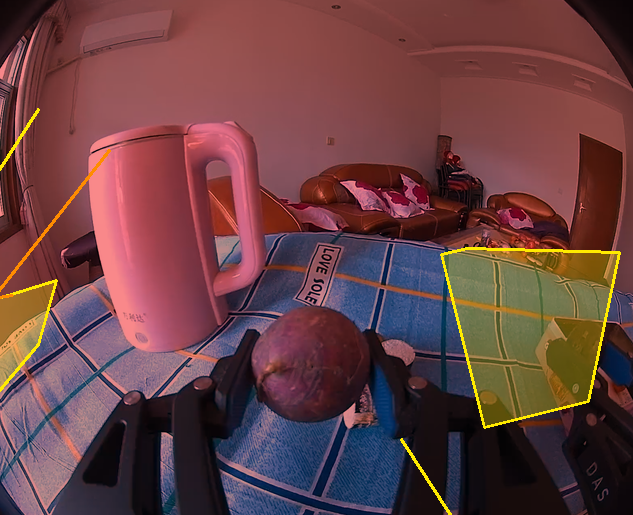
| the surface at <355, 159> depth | 9ft. |
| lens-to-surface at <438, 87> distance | 11ft. |
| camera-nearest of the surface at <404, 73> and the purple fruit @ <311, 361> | The purple fruit @ <311, 361>. |
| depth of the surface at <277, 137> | 7ft. |
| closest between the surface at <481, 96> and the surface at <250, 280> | The surface at <250, 280>. |
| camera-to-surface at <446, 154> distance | 11ft. |
